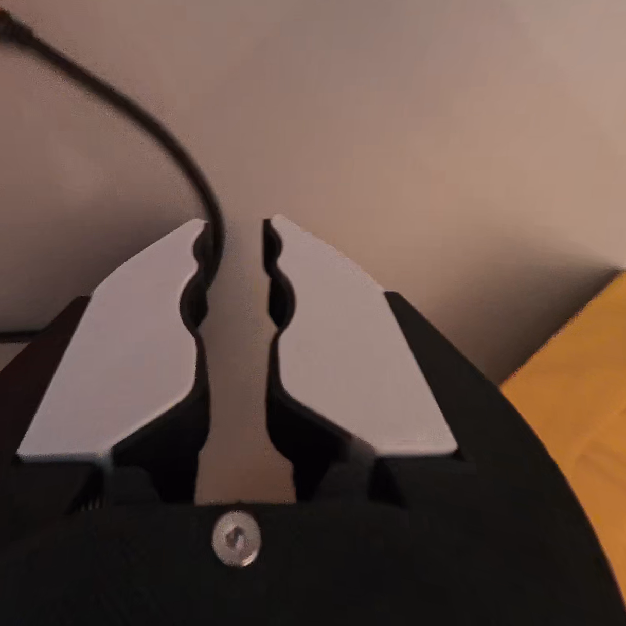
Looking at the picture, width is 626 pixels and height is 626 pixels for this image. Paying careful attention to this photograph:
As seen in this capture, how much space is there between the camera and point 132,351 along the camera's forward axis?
0.078m

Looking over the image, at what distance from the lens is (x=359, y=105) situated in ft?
0.546

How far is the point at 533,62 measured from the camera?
18.1 centimetres

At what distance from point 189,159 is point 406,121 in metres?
0.093

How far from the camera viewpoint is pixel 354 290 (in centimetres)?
10.0

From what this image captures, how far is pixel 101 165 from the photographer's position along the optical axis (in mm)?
145

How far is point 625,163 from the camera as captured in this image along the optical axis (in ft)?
0.672

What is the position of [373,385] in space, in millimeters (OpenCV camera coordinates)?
(10, 12, 80)

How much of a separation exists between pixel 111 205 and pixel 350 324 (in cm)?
11.5

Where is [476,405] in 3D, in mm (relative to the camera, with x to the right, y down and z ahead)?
(27, 15, 80)

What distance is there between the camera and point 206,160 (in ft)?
0.511

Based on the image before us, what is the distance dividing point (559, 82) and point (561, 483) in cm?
18.4

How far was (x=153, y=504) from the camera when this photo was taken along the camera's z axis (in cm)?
5.8

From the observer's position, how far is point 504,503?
0.068m

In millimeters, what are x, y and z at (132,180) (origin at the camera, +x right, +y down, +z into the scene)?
(-73, -53, 150)
